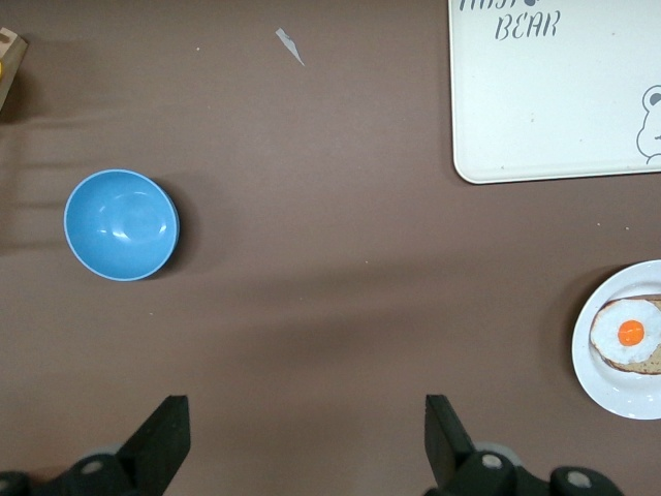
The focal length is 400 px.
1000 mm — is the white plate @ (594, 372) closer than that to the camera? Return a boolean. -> True
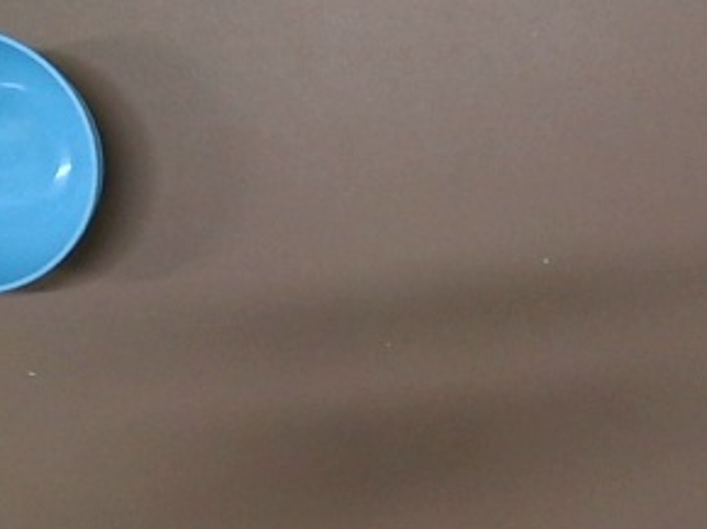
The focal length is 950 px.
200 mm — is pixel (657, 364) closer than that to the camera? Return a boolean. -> False
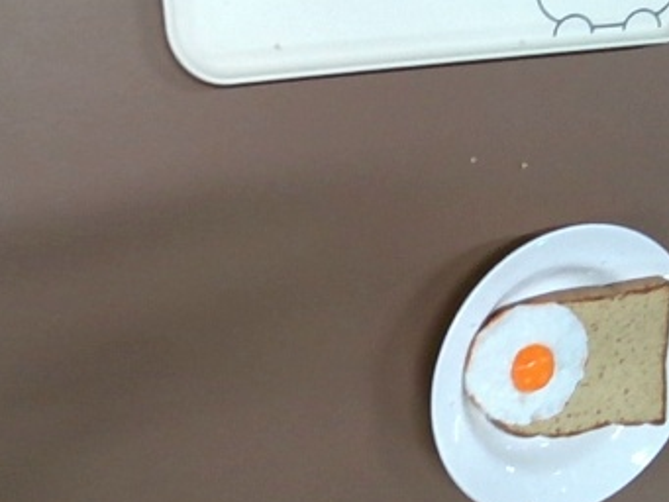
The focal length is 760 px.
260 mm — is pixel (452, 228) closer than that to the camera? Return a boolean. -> False
